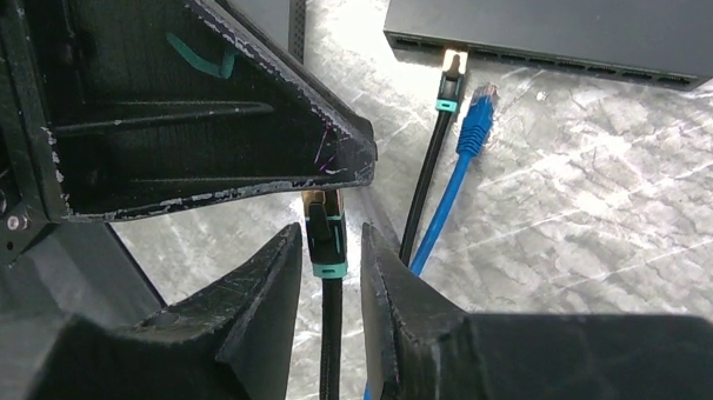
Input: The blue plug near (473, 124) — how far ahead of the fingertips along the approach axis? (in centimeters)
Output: 9.8
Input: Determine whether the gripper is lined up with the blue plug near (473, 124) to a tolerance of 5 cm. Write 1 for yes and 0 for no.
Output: 0
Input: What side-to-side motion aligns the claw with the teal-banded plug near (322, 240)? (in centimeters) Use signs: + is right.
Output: -0.2
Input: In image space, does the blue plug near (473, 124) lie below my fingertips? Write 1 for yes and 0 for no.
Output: 0
